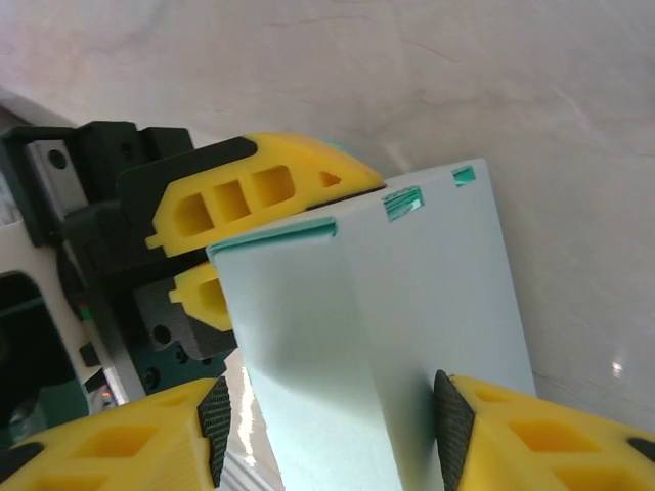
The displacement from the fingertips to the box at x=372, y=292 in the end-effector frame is 0.008 meters right, 0.030 meters up and 0.001 meters back.
